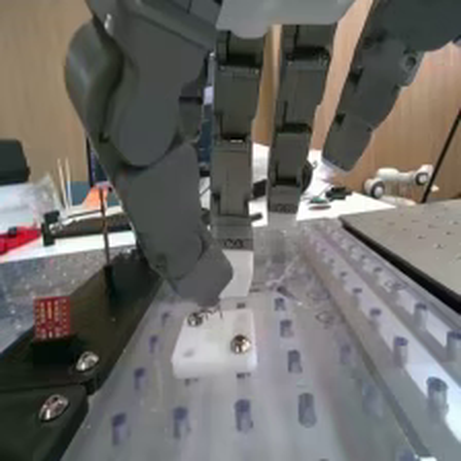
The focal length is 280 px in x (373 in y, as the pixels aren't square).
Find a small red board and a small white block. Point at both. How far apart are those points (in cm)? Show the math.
Small red board: pixel (52, 313), depth ≈ 15.1 cm
Small white block: pixel (204, 348), depth ≈ 13.6 cm
Offset across the image ≈ 8.5 cm
Depth offset = 15.1 - 13.6 = 1.5 cm
Straight-line distance = √(offset across the image² + depth offset²) = √(8.5² + 1.5²) = 8.6 cm
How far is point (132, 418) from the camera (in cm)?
11.3
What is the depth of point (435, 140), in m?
2.553
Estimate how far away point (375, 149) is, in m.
2.471
